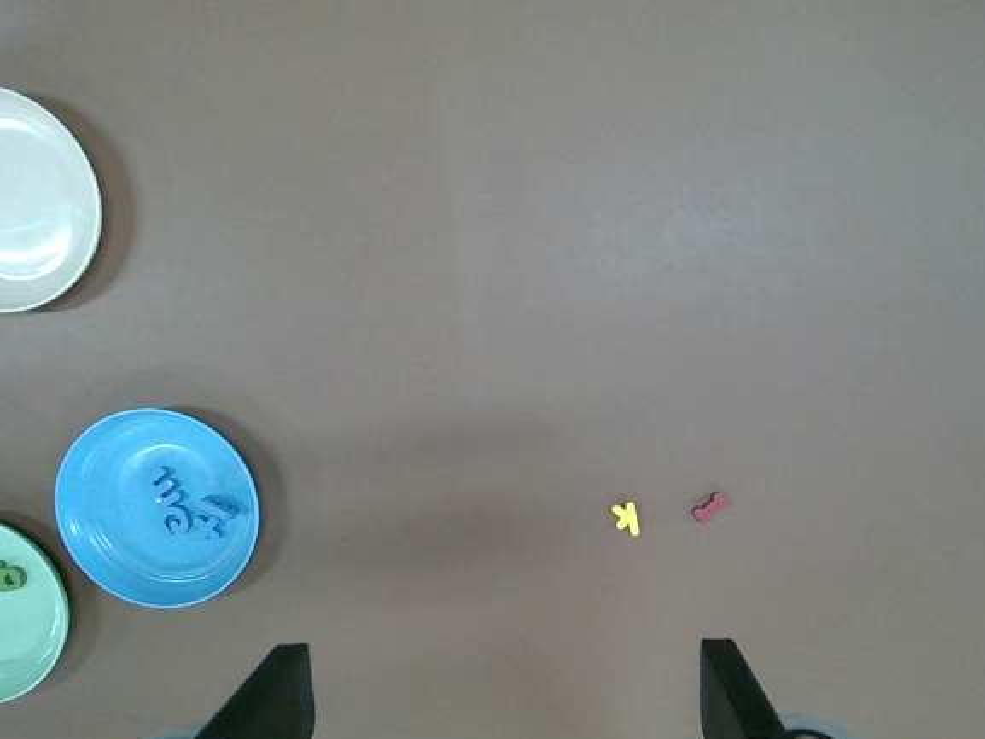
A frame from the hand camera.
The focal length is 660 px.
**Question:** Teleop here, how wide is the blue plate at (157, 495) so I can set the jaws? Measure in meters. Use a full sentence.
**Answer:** In reality, the blue plate at (157, 495) is 0.193 m wide.

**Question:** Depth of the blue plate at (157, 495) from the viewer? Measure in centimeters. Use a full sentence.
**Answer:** From the viewpoint of this photo, the blue plate at (157, 495) is 64.6 cm away.

